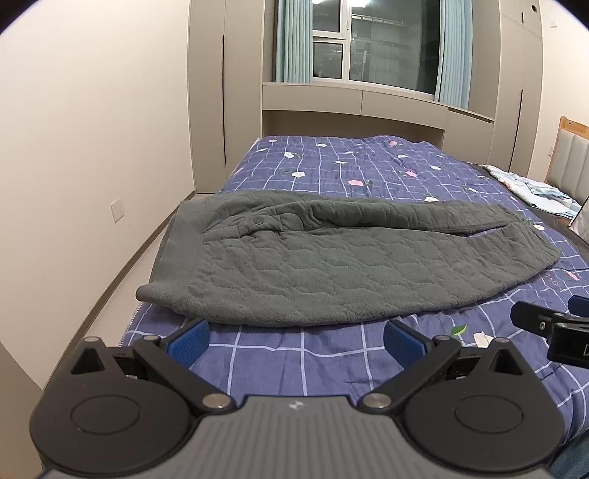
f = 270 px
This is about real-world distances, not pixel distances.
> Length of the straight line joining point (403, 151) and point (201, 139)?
1.43 m
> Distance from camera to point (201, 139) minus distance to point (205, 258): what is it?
1.44 m
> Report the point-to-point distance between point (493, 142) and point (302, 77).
1.67 m
